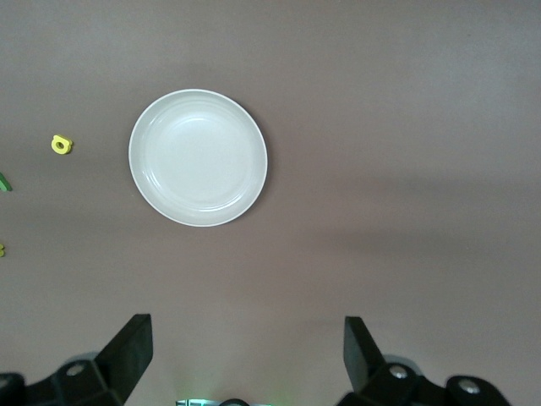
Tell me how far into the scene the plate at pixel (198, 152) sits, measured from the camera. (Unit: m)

0.483 m

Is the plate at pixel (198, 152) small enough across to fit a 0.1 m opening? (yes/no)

no

